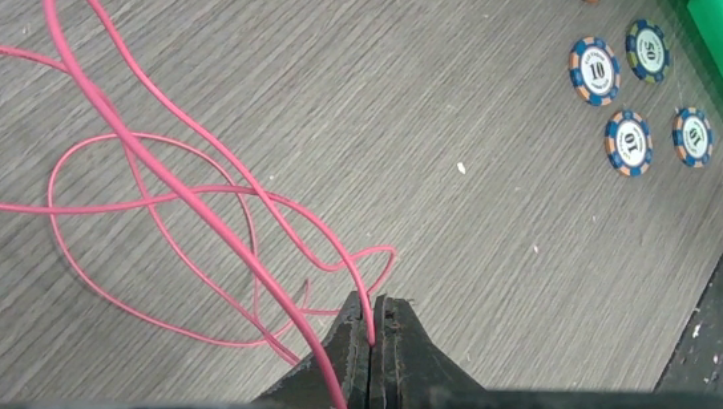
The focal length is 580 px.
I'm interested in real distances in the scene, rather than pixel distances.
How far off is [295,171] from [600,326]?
0.20m

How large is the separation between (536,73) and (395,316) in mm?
230

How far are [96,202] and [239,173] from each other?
52 millimetres

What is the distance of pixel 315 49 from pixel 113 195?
10.2cm

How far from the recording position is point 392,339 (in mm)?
106

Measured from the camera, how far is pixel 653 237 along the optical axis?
345mm

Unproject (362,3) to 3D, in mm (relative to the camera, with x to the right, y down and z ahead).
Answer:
(1, -90, 264)

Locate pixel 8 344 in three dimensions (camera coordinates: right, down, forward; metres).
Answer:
(-0.114, 0.046, 0.188)

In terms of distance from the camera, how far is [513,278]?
0.951 feet

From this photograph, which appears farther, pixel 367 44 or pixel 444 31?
pixel 444 31

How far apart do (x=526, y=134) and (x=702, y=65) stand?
0.589 feet

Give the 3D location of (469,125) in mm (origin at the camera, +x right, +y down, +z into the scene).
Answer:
(54, -39, 286)

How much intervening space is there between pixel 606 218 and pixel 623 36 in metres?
0.12

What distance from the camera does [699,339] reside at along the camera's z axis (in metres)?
0.36

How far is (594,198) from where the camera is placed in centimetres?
32.4

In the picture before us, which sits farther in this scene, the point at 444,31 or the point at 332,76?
the point at 444,31

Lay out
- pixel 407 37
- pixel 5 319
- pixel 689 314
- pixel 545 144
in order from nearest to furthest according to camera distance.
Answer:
pixel 5 319
pixel 407 37
pixel 545 144
pixel 689 314

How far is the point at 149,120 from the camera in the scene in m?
0.22

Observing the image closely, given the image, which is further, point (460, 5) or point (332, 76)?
point (460, 5)

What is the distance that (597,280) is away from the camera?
0.32 m

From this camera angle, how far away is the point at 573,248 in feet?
1.02

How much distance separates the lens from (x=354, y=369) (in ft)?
0.30

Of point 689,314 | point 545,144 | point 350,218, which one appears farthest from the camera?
point 689,314
